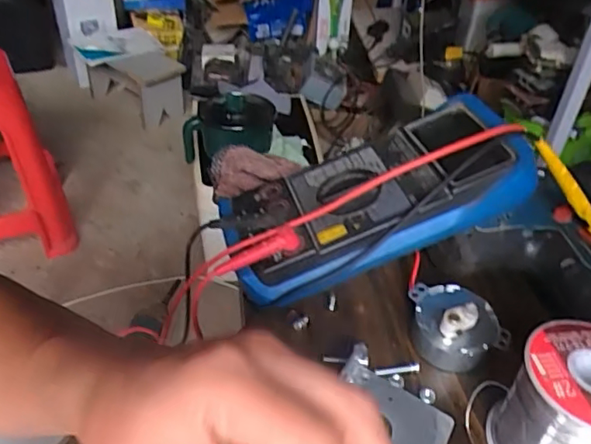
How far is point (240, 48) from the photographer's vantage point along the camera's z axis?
2.32 metres

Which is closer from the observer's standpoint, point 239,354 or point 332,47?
point 239,354

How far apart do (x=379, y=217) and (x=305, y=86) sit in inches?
66.58

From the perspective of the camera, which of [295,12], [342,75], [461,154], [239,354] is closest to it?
[239,354]

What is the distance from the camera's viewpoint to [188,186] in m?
1.74

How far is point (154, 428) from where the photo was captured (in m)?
0.20

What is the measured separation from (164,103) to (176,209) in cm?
53.3

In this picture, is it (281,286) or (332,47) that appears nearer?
(281,286)

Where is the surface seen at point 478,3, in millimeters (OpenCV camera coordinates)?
(552, -657, 1672)

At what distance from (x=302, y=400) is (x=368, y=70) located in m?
1.83

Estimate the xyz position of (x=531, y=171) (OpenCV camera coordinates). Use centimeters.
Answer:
(14.0, -3.0, 33.0)

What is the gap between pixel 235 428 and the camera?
19.1 cm

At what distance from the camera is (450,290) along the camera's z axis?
0.35m

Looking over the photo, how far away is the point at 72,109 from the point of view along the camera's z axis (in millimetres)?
1924

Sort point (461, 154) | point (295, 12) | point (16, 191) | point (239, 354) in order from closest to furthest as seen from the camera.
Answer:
point (239, 354), point (461, 154), point (16, 191), point (295, 12)

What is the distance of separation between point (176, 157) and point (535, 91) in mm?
1150

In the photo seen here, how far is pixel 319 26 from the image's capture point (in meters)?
2.12

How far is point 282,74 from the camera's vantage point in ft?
6.83

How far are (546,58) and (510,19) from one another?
1.211 ft

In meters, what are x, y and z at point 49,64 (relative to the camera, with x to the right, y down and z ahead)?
(-1.029, -0.659, 2.322)

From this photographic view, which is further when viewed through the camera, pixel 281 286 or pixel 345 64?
pixel 345 64

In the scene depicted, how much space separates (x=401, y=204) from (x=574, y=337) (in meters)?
0.12

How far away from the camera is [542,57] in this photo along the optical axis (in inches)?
45.48
